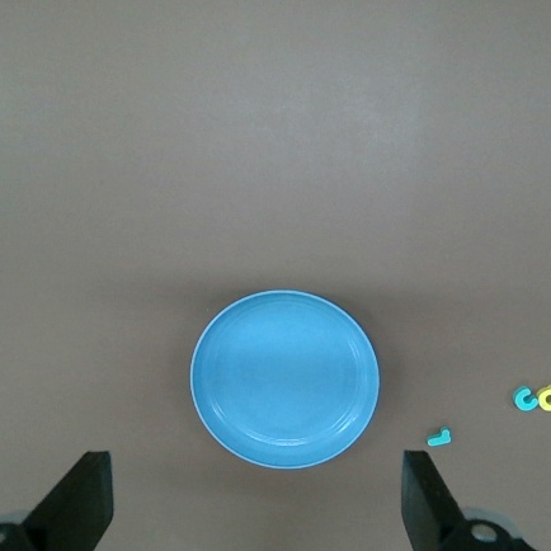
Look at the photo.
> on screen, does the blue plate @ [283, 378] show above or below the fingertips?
above
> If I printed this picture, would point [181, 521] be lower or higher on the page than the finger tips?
lower
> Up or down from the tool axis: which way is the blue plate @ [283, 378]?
down
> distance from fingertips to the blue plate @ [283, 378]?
371 mm
